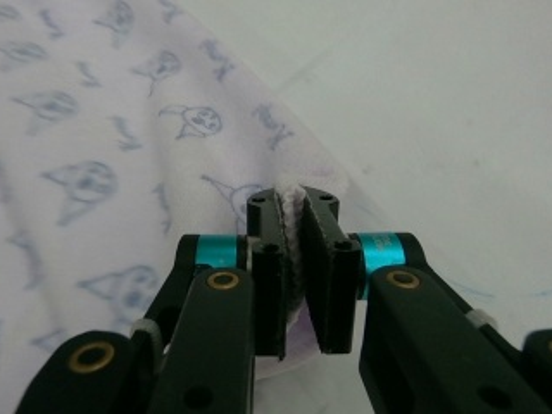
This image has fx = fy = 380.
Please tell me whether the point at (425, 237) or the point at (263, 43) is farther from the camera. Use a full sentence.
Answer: Between the point at (425, 237) and the point at (263, 43), the one lying at greater depth is the point at (263, 43).
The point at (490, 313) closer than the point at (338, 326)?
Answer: No
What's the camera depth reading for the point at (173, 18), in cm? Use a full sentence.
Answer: The distance from the camera to the point at (173, 18) is 19.0 centimeters.
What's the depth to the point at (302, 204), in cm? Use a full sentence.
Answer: The point at (302, 204) appears at a camera distance of 10.6 centimeters.
